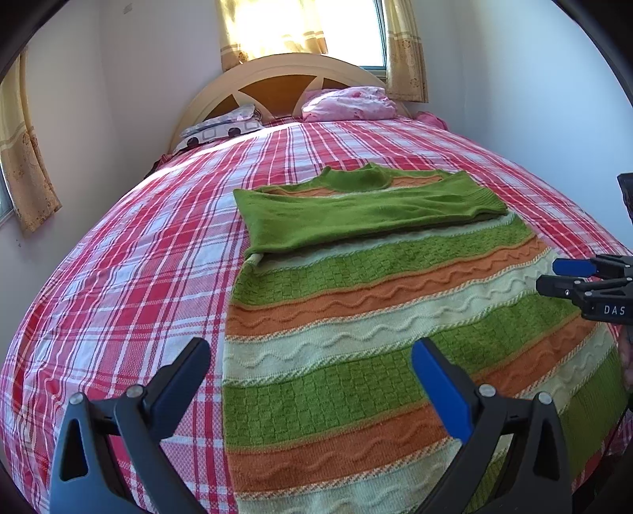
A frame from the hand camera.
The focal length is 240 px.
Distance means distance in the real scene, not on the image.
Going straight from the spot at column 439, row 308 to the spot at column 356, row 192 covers 265 mm.
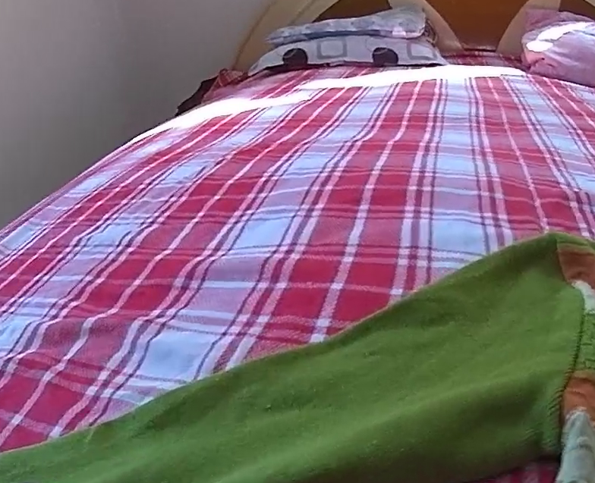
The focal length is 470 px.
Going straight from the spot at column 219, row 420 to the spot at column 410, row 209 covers 265 mm.
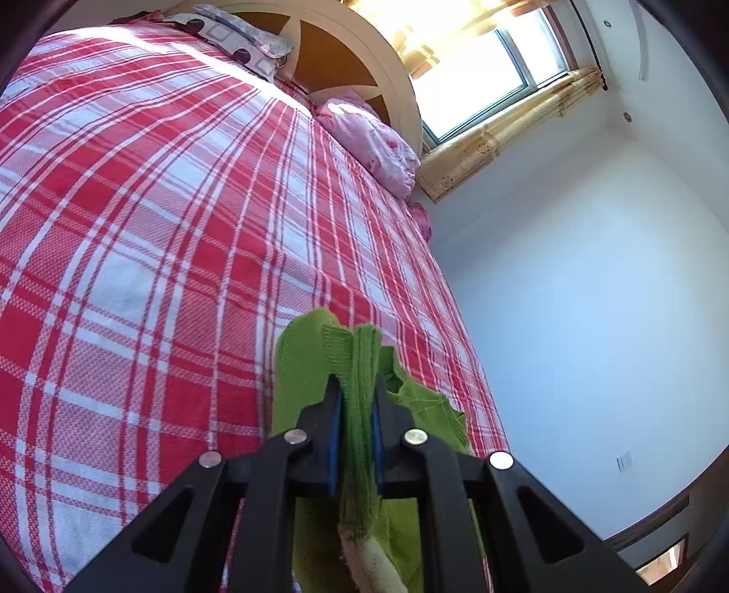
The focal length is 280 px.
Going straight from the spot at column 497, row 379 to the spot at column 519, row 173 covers 1576 mm.
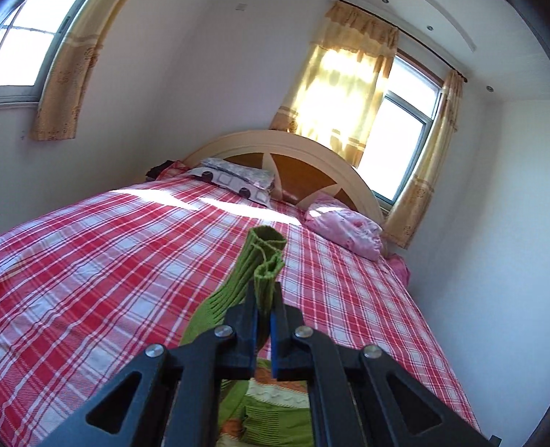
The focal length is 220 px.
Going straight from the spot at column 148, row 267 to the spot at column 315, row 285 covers 551 mm.
